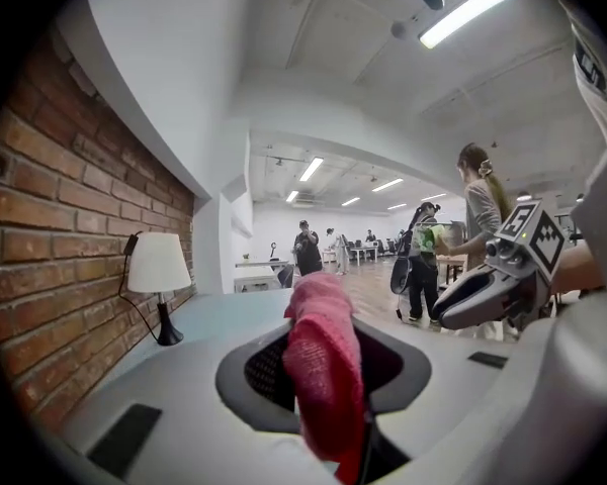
point (210, 153) vs point (229, 131) farther	Point (229, 131)
point (218, 187) to point (446, 313) dist	48.4 in
nearer item, point (395, 312) vs point (313, 134)	Point (313, 134)
point (252, 280) range from camera	56.0 in
